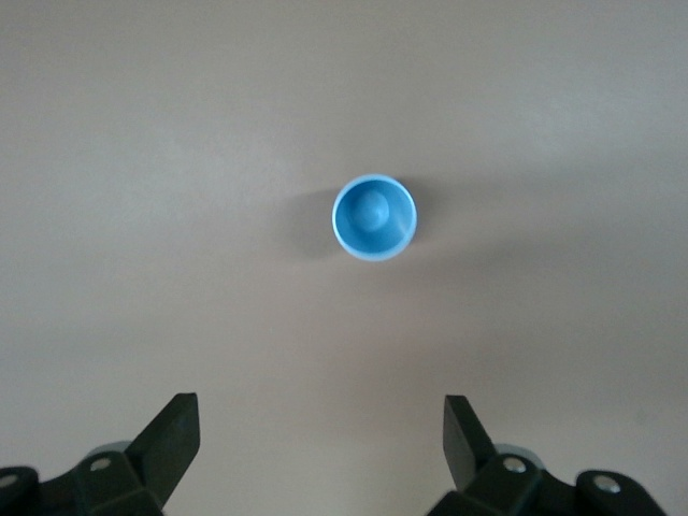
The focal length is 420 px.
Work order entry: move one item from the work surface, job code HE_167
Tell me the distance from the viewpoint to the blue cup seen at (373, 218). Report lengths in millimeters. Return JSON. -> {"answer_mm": 486}
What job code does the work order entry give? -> Job code HE_167
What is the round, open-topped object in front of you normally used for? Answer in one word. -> Drinking
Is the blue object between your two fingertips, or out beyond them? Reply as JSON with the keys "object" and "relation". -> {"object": "blue object", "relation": "beyond the fingertips"}
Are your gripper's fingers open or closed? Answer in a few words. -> Open, spread wide apart
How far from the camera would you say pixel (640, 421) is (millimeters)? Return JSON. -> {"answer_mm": 550}
